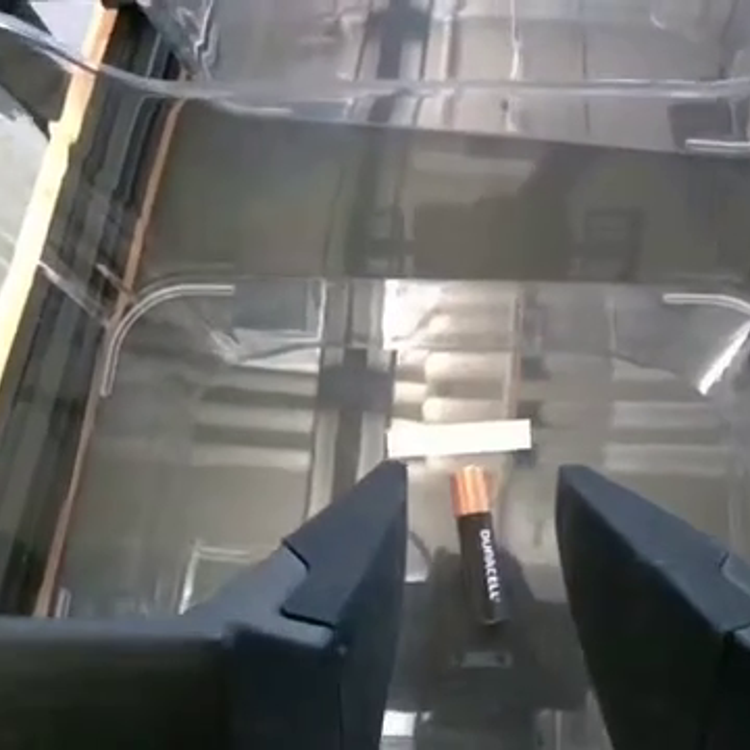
How much up or down, in end-effector terms, separates the jaws' aim from the dark copper-tipped battery at [478, 555]?
=> 2.7 in down.
